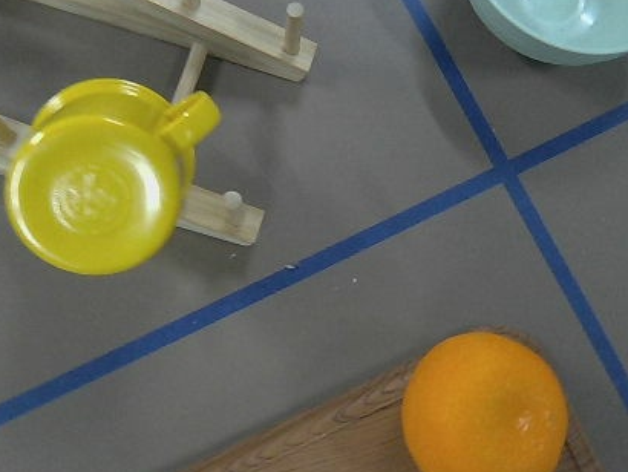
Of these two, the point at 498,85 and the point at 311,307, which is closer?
the point at 311,307

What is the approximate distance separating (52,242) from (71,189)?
0.075 ft

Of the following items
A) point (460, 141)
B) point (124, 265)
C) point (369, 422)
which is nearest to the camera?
point (124, 265)

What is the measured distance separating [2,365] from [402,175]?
0.231 m

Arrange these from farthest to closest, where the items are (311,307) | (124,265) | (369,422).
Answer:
(311,307), (369,422), (124,265)

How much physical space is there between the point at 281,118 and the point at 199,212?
0.077 metres

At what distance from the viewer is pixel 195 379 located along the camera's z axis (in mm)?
369

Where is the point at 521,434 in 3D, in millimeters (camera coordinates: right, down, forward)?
(89, 85, 304)

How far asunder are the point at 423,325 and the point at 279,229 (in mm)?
94

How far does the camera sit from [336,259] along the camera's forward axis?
387mm

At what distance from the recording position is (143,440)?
0.360m

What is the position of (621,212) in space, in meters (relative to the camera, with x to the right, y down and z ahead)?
(0.178, -0.014, 0.406)

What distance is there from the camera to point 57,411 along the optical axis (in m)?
0.360

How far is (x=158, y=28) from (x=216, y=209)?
0.109m

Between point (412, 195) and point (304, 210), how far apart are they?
0.062 metres

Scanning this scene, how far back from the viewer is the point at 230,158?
393mm

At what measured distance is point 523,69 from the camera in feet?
1.375

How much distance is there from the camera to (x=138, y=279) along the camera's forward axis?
37.6 cm

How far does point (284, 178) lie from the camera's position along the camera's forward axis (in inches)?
15.50

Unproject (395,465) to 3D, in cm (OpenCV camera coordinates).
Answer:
(4.1, 11.4, 35.4)

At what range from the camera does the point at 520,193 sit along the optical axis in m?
0.404

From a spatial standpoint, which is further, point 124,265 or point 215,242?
point 215,242
